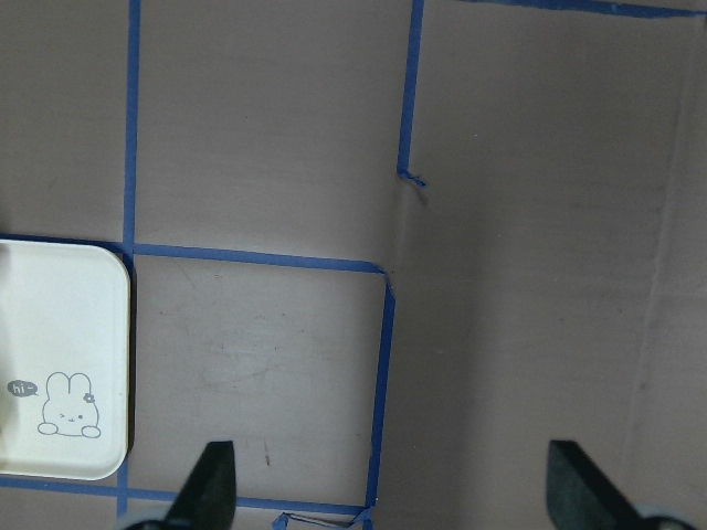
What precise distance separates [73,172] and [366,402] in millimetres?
336

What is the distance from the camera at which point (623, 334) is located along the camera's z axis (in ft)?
1.55

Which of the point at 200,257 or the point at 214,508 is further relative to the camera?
the point at 200,257

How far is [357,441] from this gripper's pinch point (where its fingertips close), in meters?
0.34

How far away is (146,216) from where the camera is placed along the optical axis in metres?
0.46

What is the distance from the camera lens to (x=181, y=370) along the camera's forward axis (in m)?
0.48

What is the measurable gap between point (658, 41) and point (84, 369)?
591mm

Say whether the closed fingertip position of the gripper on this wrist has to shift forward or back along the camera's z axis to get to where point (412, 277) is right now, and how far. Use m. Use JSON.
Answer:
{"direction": "forward", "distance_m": 0.306}

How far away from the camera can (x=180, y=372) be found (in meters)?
0.48

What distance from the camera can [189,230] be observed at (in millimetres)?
460

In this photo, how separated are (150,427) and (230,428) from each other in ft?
0.25

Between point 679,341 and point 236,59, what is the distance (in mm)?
475

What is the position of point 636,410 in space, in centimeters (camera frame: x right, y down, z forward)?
(26.5, 13.5, 48.4)

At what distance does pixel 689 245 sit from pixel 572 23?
0.22 meters

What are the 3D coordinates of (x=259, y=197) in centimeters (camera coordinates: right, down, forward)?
(-8.7, -6.3, 45.7)

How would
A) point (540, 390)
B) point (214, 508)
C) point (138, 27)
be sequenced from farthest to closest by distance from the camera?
point (540, 390) → point (138, 27) → point (214, 508)

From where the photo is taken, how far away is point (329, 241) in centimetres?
46.2

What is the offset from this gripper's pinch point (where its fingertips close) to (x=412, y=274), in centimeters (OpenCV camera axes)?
(3.9, -5.1, 30.6)

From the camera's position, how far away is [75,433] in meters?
0.48

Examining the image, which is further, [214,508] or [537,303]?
[537,303]

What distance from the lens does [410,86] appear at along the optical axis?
1.458ft

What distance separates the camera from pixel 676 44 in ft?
1.45

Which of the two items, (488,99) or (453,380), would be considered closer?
(488,99)

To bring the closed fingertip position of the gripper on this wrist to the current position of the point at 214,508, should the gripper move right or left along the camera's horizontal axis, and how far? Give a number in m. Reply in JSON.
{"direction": "left", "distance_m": 0.047}

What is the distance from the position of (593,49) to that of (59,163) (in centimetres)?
47.7

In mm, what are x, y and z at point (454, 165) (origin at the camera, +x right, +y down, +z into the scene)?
(87, -90, 453)

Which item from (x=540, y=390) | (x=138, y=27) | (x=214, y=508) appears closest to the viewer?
(x=214, y=508)
